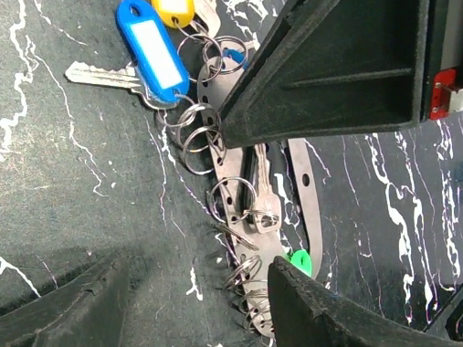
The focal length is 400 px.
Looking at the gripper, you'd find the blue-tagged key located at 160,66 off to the left in this shot.
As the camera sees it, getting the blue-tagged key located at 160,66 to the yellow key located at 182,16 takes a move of 0.9 centimeters right, 2.9 centimeters up and 1.3 centimeters forward.
